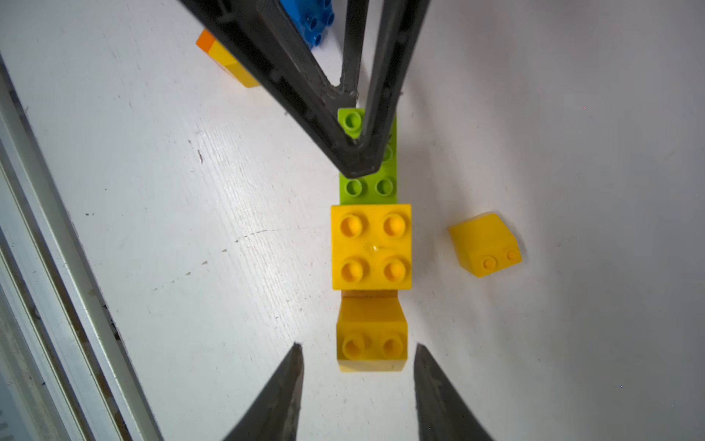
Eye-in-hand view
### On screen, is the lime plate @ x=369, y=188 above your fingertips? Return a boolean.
true

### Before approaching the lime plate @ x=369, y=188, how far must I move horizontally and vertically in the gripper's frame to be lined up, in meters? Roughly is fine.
right: 0.01 and up: 0.05

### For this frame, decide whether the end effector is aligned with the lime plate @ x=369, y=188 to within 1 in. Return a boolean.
false

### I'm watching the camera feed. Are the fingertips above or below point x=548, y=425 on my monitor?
above

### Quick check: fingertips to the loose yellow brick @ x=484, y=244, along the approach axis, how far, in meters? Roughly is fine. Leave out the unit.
0.08

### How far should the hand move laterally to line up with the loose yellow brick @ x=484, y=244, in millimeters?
right: 86

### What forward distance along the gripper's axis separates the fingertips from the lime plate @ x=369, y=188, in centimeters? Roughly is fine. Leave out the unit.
4

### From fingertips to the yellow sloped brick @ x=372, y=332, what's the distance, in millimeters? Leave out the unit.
13

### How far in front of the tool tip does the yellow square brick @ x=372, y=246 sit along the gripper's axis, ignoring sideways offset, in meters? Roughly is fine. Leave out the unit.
0.02

